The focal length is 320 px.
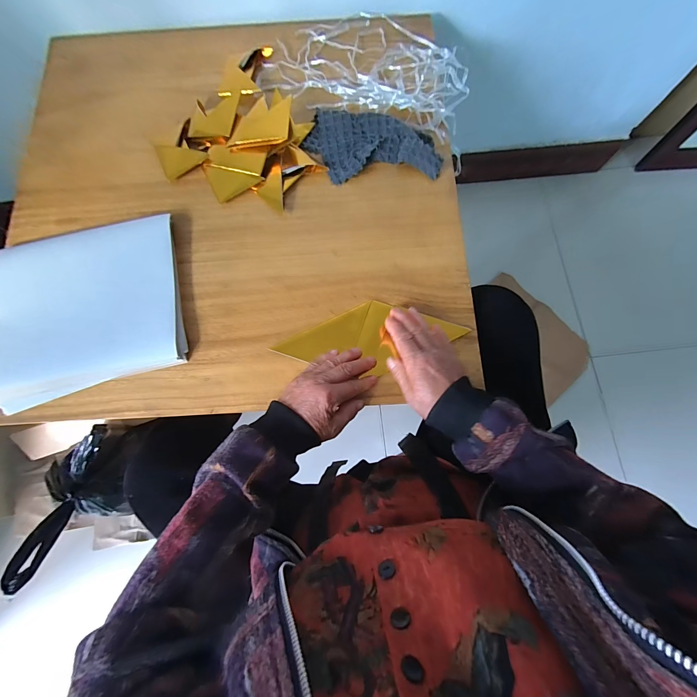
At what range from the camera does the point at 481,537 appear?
8.95 inches

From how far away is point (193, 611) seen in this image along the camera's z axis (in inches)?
9.82

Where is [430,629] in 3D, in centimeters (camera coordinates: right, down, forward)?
(4.9, 16.7, 18.7)

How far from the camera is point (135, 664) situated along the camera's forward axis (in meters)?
0.207

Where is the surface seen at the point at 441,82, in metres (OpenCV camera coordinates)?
(0.146, -0.421, 0.498)

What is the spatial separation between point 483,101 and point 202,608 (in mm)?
1072

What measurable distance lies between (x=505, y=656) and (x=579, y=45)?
100.6 centimetres

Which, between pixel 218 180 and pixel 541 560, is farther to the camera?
pixel 218 180

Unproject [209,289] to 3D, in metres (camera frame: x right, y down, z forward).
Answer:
(-0.195, -0.082, 0.442)

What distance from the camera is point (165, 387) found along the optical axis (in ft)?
1.365

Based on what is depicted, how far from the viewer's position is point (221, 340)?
0.425 metres

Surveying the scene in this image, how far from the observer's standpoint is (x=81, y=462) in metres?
0.629

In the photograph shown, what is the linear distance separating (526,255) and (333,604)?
42.25 inches

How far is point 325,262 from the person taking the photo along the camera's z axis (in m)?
0.448

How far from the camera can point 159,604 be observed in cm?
24.0

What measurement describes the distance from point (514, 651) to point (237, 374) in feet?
1.187

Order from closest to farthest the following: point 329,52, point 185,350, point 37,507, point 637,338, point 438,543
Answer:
1. point 438,543
2. point 185,350
3. point 329,52
4. point 37,507
5. point 637,338

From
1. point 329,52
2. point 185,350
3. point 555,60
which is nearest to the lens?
point 185,350

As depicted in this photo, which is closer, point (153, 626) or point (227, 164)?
point (153, 626)

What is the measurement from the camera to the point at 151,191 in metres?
0.482

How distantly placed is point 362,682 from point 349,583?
6.5 cm

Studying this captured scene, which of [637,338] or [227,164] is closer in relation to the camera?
[227,164]

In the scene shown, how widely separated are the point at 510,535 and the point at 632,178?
127.9 centimetres
